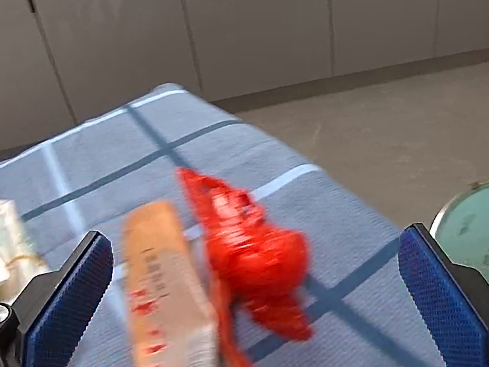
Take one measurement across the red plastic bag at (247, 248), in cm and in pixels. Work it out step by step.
Real span ≈ 4.2 cm
Edge pixels: (219, 278), (272, 224)
Span in pixels = √((272 − 219)² + (278 − 224)²) = 76 px
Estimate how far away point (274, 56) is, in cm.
121.2
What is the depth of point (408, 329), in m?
0.192
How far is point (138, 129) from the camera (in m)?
0.402
